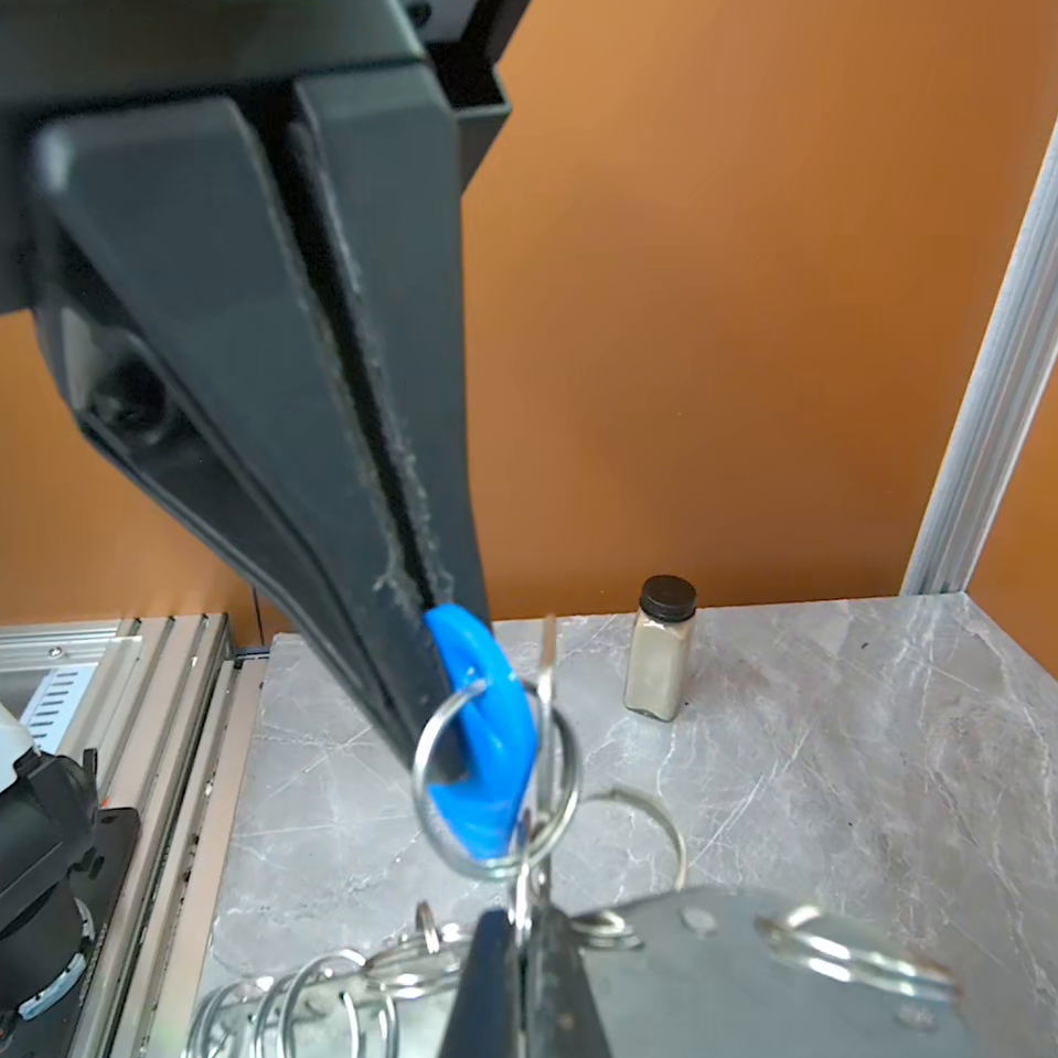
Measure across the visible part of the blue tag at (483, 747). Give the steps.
Physical span ~ 3.2 cm
Endpoints: (480, 621), (486, 858)
Span in pixels = sqrt((486 - 480)**2 + (858 - 621)**2) = 237 px
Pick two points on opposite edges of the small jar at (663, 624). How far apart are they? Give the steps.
Physical span ~ 11.2 cm
Endpoints: (649, 715), (671, 576)
Span in pixels = sqrt((671 - 649)**2 + (715 - 576)**2) = 141 px
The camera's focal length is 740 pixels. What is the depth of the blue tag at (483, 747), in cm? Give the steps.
Depth = focal length * physical span / span in pixels = 740 * 3.2 / 237 = 10.0 cm
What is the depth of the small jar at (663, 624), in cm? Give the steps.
Depth = focal length * physical span / span in pixels = 740 * 11.2 / 141 = 58.8 cm
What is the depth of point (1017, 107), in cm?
58.8
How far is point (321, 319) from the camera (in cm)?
8.5
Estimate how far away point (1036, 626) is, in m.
0.69
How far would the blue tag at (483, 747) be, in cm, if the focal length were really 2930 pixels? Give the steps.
Depth = focal length * physical span / span in pixels = 2930 * 3.2 / 237 = 39.6 cm
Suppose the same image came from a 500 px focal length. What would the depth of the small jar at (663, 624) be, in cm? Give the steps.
Depth = focal length * physical span / span in pixels = 500 * 11.2 / 141 = 39.7 cm
